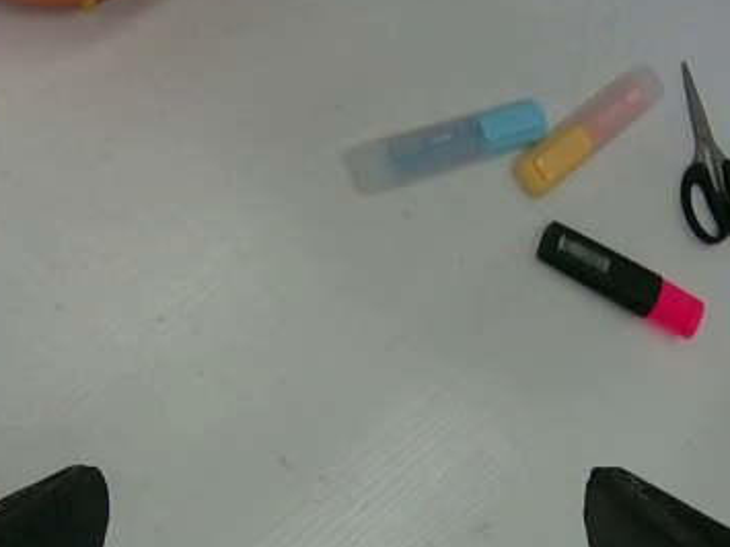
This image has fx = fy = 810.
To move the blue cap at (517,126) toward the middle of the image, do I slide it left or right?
left
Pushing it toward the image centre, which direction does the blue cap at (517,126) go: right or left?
left
